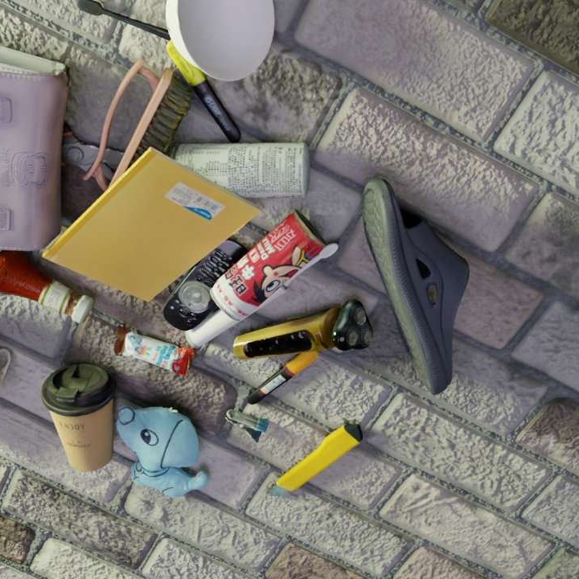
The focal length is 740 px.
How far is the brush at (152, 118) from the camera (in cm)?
77.1
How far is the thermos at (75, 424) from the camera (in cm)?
95.0
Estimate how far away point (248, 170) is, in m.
0.754
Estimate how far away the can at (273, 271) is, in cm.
81.9
